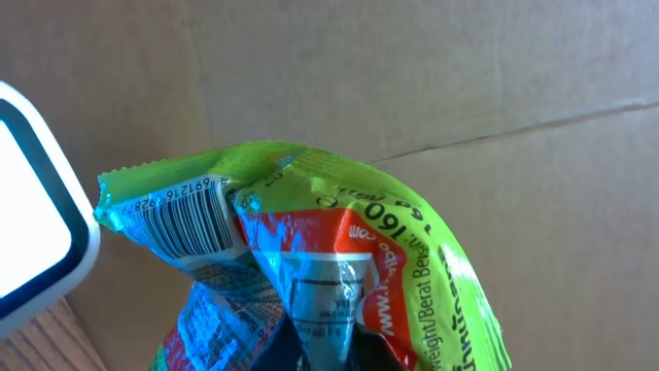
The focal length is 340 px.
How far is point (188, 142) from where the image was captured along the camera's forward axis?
196mm

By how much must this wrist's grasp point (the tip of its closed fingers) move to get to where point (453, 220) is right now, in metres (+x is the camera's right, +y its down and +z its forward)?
(0.082, -0.012, 0.120)

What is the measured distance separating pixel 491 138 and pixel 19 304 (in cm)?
23.2

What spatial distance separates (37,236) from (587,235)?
297mm

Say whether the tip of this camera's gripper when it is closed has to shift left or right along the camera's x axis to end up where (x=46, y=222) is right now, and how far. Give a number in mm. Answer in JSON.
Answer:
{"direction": "left", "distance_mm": 105}

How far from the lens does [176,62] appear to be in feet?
0.598

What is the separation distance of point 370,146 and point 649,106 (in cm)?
16.6

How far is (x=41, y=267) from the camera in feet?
0.401

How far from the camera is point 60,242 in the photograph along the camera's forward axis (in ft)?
0.419

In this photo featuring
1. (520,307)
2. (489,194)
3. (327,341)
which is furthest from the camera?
(520,307)

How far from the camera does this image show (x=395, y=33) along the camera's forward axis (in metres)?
0.180

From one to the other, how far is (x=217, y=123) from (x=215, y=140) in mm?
10

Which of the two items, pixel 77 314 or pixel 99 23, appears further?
pixel 77 314

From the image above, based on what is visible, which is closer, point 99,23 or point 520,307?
point 99,23

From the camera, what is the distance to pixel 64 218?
12.9 centimetres

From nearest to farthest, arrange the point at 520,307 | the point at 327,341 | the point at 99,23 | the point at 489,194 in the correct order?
the point at 327,341
the point at 99,23
the point at 489,194
the point at 520,307

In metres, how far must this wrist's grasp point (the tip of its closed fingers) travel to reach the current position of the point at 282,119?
0.124

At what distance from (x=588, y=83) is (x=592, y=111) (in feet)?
0.056

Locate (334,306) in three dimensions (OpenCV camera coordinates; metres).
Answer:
(0.002, 0.026, 0.069)

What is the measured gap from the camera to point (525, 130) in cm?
19.8

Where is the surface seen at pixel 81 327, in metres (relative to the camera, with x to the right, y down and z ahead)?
(-0.166, 0.097, 0.224)

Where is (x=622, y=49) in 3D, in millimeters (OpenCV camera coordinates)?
(166, -75, 185)

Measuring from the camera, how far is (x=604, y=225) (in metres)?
0.218

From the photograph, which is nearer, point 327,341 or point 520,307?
point 327,341

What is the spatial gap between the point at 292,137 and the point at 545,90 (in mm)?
148

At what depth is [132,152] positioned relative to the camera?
0.197m

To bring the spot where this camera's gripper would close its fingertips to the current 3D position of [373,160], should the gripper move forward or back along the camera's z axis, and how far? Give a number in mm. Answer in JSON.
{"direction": "forward", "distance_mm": 106}
